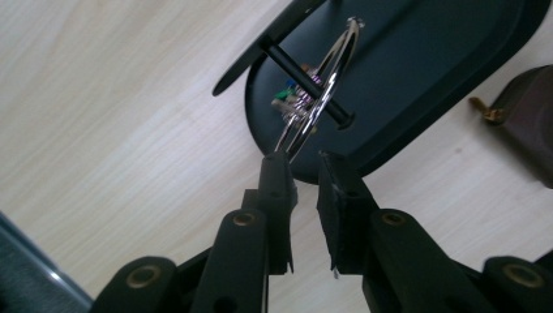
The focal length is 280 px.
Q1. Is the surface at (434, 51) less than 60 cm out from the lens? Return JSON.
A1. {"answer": true}

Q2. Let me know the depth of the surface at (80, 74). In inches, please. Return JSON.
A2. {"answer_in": 10.9}

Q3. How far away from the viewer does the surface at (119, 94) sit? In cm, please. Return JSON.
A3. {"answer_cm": 27.9}

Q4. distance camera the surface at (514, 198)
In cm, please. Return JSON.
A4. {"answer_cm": 29.1}

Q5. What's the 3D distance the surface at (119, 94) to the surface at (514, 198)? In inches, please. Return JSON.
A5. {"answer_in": 16.4}

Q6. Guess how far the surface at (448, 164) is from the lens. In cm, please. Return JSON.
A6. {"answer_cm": 28.6}

